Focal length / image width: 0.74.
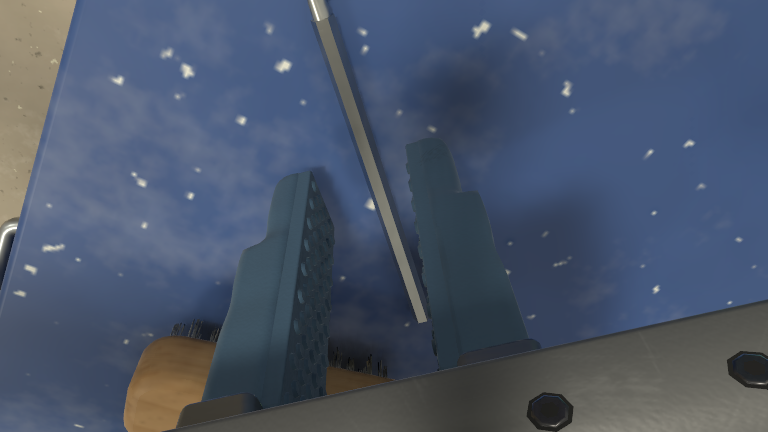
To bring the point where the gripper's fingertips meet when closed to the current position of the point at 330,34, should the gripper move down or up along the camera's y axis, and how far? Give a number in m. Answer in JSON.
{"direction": "up", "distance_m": 0.037}

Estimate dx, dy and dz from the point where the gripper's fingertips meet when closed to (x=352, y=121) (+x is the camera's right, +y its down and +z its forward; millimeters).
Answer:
(-4, -18, -2)

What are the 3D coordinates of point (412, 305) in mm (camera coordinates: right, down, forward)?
(9, 30, 191)

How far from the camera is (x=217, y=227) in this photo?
17.7cm

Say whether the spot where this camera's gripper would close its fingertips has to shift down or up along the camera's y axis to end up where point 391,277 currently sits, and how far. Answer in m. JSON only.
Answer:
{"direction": "down", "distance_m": 0.028}

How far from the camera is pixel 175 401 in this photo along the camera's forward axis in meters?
0.170

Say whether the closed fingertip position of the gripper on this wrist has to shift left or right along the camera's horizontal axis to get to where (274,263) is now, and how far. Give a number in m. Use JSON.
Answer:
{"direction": "left", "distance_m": 0.018}

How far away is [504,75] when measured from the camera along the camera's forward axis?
15.3 centimetres

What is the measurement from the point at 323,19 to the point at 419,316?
10.2 centimetres

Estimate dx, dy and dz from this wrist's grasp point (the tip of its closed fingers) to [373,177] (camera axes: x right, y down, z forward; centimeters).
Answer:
(0.1, -0.3, 0.8)

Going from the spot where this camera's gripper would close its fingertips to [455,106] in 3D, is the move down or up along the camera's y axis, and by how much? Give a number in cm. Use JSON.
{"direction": "up", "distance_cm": 2.2}

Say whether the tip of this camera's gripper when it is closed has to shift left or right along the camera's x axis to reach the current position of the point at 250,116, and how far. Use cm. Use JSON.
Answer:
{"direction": "left", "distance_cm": 3.2}

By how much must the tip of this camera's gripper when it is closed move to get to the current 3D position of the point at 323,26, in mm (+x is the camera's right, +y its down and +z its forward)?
(-10, -38, -16)

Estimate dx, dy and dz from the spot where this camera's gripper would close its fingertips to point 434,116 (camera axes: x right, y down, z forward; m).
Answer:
(0.018, -0.020, 0.005)

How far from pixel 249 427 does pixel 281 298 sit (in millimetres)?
41

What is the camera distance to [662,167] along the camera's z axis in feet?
0.561

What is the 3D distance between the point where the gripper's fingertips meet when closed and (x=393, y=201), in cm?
1.8

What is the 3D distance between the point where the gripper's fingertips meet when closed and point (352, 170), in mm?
15

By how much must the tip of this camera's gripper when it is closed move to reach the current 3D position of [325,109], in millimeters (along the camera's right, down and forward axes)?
(-12, -21, 2)
